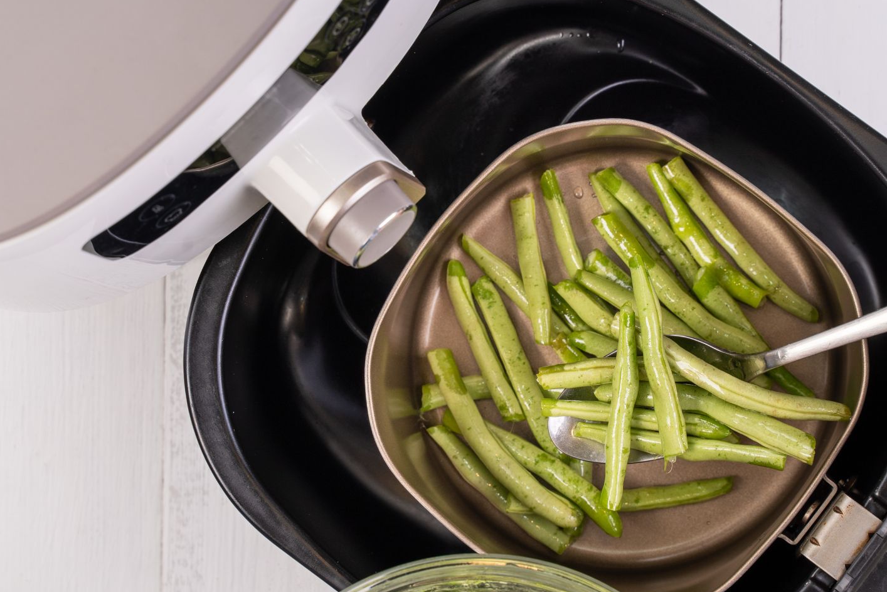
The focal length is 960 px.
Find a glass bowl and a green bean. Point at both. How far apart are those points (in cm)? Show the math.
Glass bowl: pixel (479, 583), depth ≈ 34.2 cm
Green bean: pixel (732, 420), depth ≈ 37.0 cm
Difference across the image ≈ 11.1 cm
Depth difference = 37.0 - 34.2 = 2.8 cm
Distance = √(difference across the image² + depth difference²) = √(11.1² + 2.8²) = 11.4 cm
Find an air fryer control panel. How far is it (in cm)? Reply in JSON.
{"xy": [256, 116], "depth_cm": 26.8}
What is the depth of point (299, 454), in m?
0.396
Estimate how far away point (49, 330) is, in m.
0.447
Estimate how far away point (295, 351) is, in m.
0.408
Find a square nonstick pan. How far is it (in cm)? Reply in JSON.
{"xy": [645, 536], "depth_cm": 39.8}
